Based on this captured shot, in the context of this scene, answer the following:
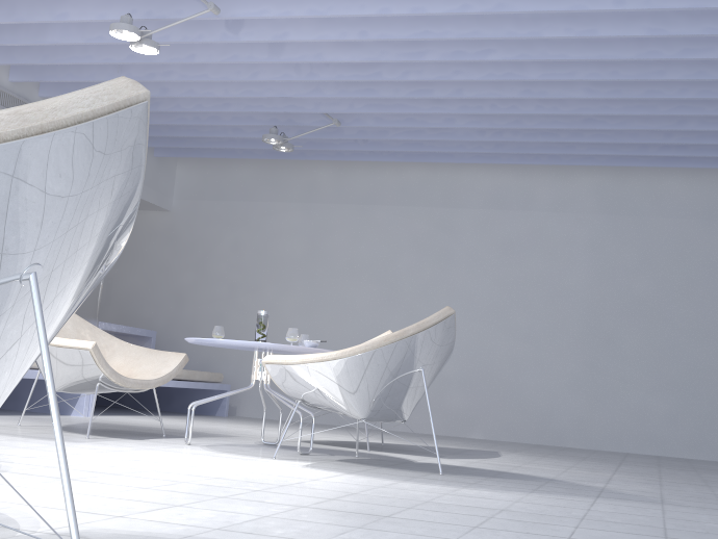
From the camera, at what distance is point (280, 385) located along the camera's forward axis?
4268 millimetres

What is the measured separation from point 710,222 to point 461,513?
6050 mm

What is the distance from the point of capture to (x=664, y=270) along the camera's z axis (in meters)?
8.02

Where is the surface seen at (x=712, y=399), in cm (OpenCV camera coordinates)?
(305, 112, 773)

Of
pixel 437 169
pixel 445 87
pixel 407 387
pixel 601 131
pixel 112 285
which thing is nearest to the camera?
pixel 407 387

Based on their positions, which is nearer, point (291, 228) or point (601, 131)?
point (601, 131)

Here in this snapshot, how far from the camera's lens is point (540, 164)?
8515 mm

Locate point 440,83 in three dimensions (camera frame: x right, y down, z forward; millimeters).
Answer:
(583, -1316, 6591)

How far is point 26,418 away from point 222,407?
2979 millimetres

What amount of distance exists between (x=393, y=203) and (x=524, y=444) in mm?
2637

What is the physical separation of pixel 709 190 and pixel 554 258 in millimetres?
1484

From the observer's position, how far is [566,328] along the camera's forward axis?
8.21 m

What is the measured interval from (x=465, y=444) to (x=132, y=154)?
232 inches

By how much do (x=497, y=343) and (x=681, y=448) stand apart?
1.85m

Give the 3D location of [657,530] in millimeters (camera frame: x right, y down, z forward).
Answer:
(890, 779, 2670)

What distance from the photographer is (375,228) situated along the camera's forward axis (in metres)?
8.92

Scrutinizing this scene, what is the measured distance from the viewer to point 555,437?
26.5ft

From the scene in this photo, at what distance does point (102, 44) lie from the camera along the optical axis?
6.26m

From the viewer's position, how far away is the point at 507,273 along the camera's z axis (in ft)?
27.7

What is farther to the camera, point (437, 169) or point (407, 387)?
point (437, 169)

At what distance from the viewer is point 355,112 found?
23.5 ft

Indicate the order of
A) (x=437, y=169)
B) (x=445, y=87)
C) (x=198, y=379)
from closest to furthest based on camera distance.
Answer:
(x=445, y=87)
(x=198, y=379)
(x=437, y=169)
